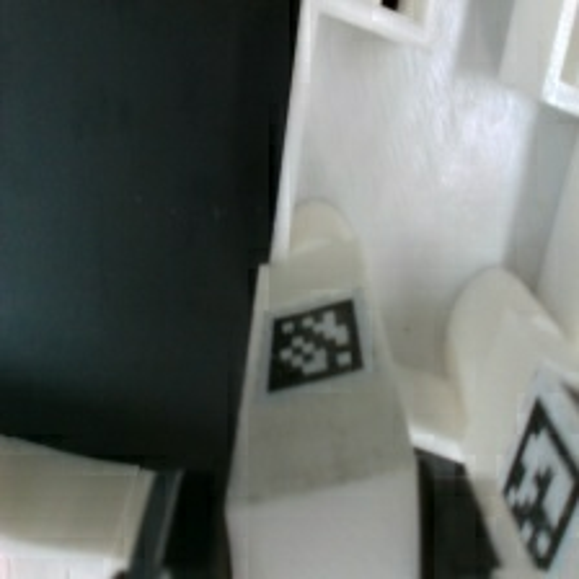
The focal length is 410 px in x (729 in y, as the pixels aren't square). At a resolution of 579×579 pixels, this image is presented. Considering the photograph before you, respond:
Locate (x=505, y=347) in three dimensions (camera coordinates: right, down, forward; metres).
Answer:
(0.064, 0.011, 0.125)

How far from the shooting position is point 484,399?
130 mm

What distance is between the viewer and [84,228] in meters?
0.149

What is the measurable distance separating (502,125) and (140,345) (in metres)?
0.140

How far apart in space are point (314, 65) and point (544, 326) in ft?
0.280

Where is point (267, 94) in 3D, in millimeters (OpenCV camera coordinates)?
(-9, -37, 139)

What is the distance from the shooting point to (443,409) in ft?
0.479

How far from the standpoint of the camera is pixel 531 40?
0.126 meters

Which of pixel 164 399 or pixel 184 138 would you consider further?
pixel 164 399

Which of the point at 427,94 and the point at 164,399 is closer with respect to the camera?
the point at 427,94

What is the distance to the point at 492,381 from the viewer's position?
12.8 centimetres

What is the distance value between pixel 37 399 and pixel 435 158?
0.161 metres

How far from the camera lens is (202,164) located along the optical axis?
0.144 metres

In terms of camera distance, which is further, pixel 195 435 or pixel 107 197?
pixel 195 435

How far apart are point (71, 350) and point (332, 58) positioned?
0.382 ft

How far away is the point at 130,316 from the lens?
0.512 feet

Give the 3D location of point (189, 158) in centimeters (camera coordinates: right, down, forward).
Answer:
(-3.7, -2.5, 14.4)

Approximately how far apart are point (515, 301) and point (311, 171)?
0.071m

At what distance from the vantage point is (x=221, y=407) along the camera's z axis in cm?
16.5

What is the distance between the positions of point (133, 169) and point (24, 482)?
0.262 ft

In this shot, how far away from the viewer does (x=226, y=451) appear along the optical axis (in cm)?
16.9
